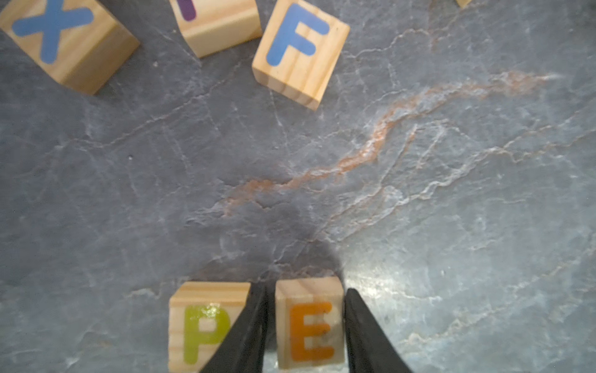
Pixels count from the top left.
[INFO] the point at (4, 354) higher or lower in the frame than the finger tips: lower
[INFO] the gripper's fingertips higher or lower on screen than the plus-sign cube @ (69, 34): lower
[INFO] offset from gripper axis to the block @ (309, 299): 0.4 cm to the right, then 1.0 cm up
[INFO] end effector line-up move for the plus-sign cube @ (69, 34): 8.3 cm to the left, then 9.9 cm up
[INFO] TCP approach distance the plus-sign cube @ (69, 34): 2.7 cm
